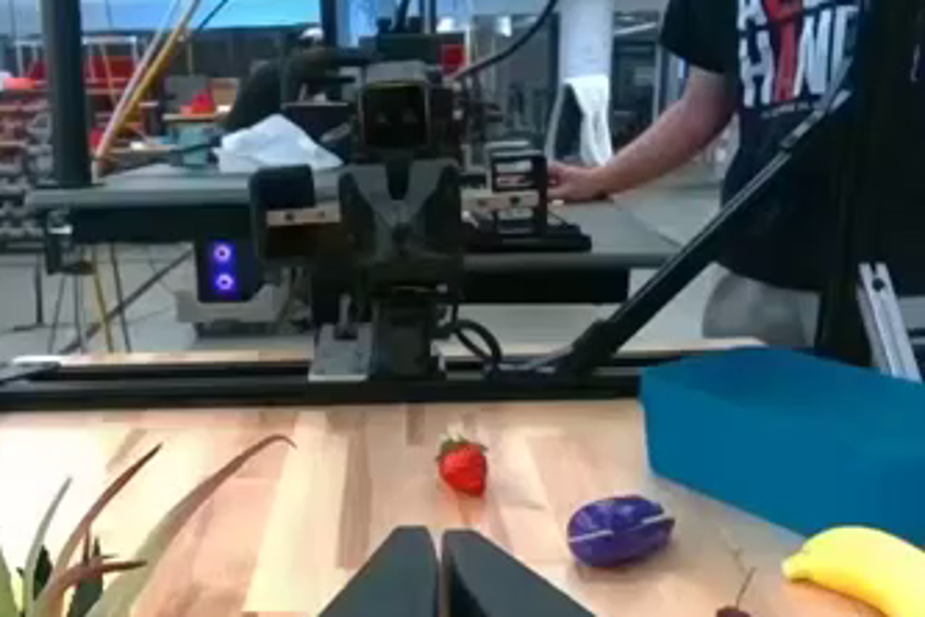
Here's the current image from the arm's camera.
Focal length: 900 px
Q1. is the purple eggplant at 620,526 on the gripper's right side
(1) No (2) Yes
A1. 2

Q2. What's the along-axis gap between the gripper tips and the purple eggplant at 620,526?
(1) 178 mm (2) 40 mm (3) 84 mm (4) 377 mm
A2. 4

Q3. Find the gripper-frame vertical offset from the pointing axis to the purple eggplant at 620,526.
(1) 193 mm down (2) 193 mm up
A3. 1

